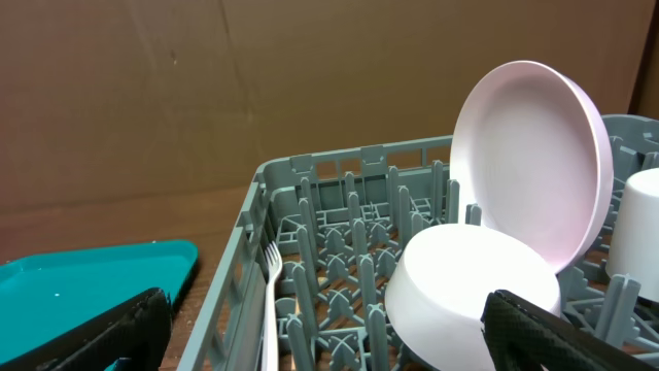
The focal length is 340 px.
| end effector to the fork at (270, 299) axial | 166 mm. |
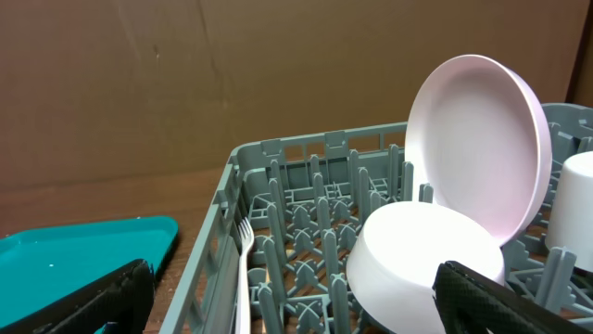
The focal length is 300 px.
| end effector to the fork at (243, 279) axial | 153 mm. |
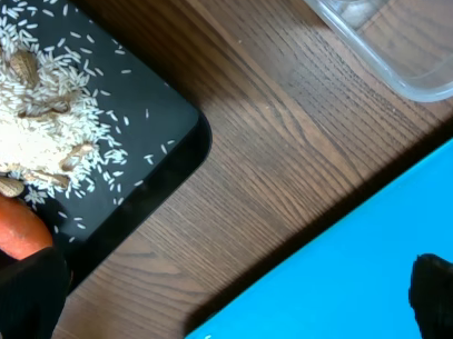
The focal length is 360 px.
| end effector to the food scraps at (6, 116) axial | 126 mm. |
